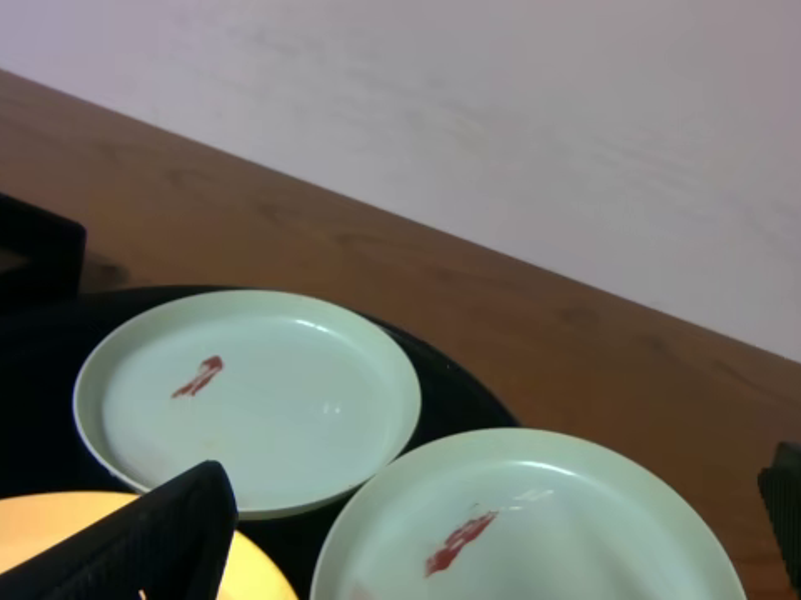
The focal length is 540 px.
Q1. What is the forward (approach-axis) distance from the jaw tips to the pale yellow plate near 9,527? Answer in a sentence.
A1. The approach depth from the fingertips to the pale yellow plate near 9,527 is about 8.0 centimeters.

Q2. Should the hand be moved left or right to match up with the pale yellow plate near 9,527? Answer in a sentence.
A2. Aligning the TCP with the pale yellow plate near 9,527 requires a shift to the left.

